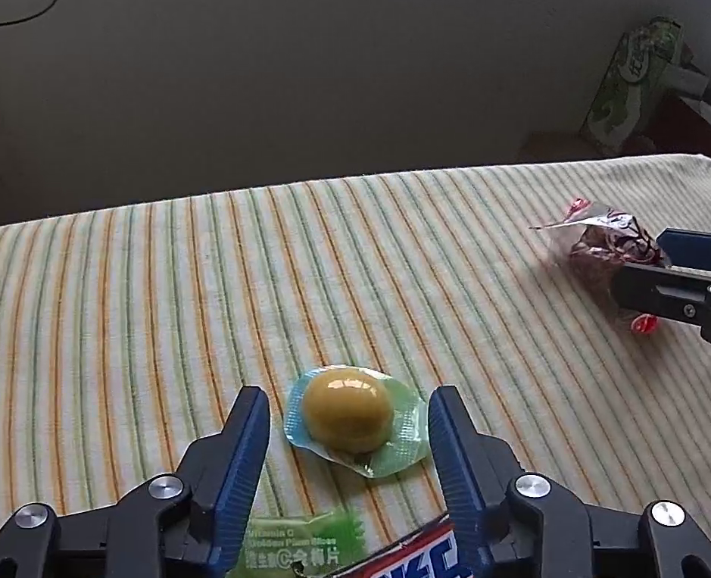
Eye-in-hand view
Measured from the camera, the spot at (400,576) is 10.0 cm away.
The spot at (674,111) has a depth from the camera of 65.7 cm.
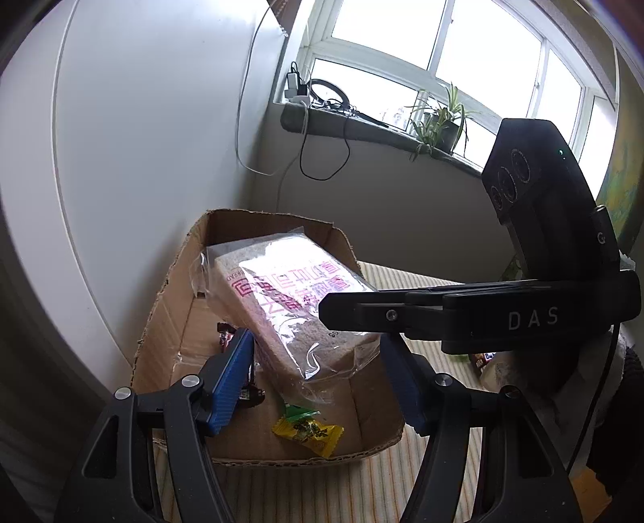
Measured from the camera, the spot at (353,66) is 101.4 cm away.
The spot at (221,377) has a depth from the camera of 7.8 cm.
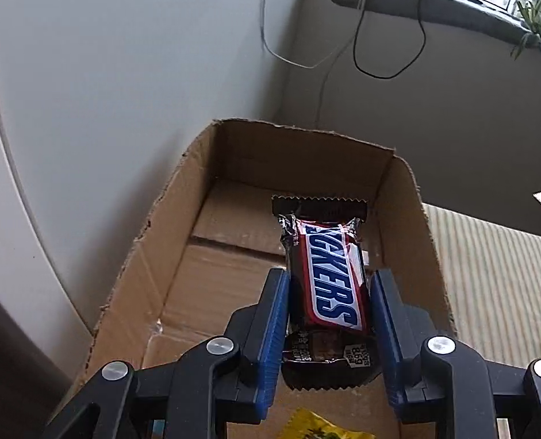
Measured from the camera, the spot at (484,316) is 24.2 cm away.
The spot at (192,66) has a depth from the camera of 26.5 cm.
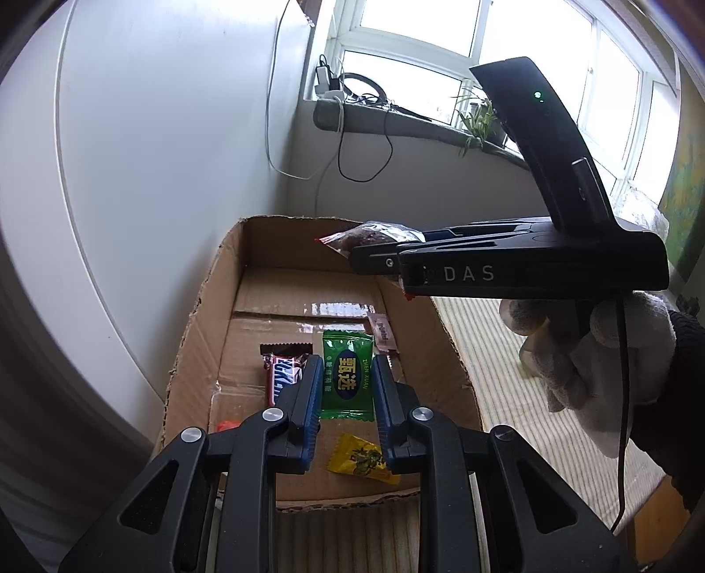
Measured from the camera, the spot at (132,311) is 12.9 cm away.
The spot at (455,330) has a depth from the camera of 27.8 cm.
